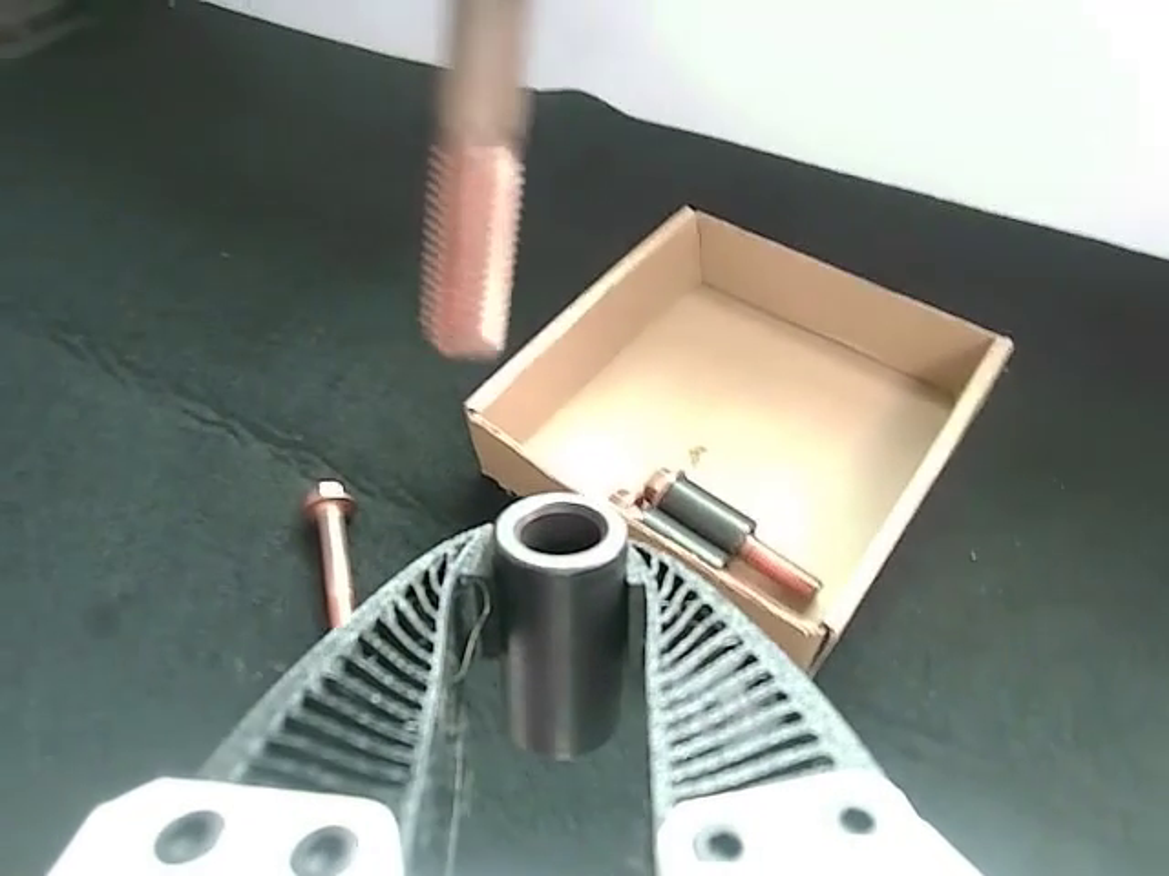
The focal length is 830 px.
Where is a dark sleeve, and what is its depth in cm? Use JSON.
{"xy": [561, 630], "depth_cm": 11.8}
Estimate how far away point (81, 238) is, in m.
0.47
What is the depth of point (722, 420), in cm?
35.8
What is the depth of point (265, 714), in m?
0.09
